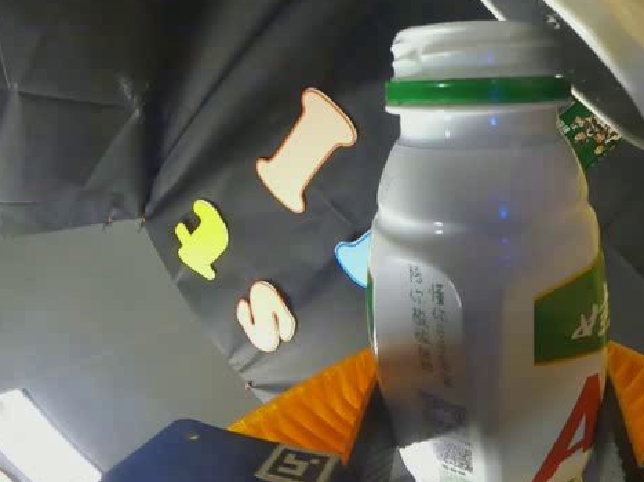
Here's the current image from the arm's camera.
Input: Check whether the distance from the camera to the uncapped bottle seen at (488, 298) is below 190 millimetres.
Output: yes
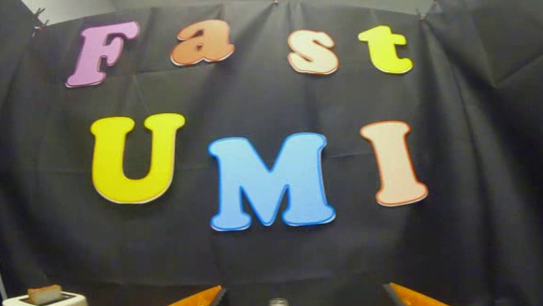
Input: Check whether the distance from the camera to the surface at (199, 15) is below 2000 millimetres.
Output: yes
